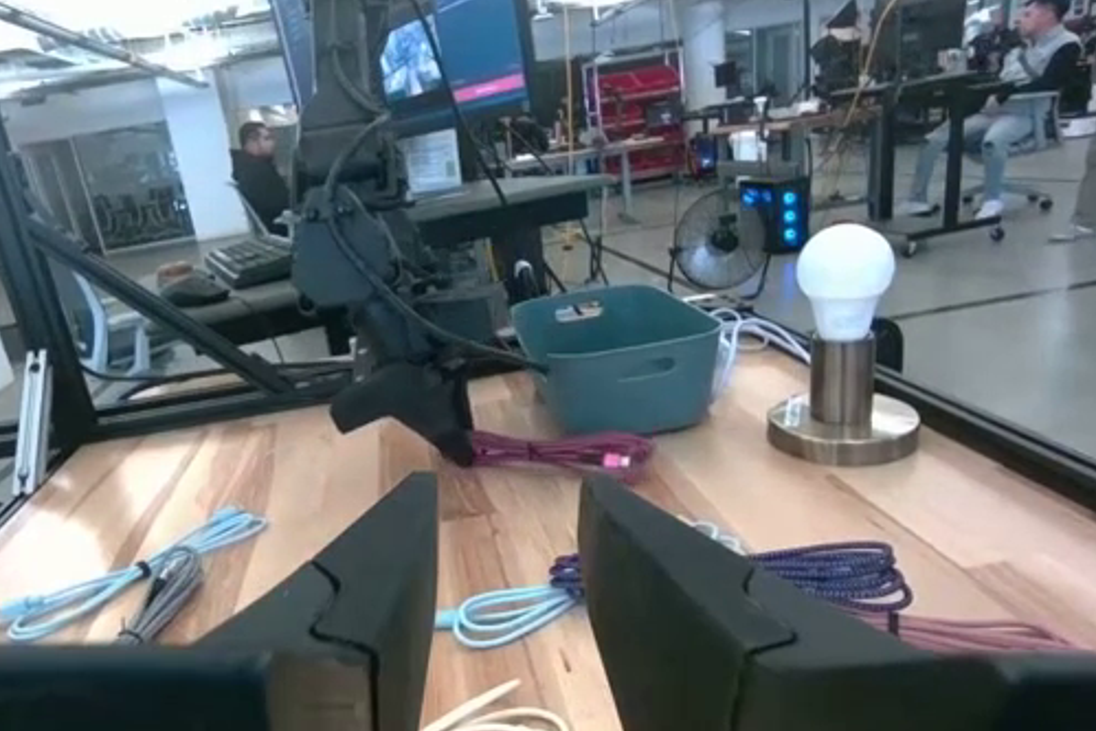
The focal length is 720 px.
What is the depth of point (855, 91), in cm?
410.7
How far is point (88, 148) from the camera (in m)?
4.19
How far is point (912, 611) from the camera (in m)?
0.34
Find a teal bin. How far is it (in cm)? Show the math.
Location: (644, 374)
Edges: (537, 360), (714, 360)
Apparent span = 714 - 537 = 177 px
Actual span ≈ 13.4 cm
Distance from the camera = focal length · actual span / apparent span = 720 · 13.4 / 177 = 54.5 cm
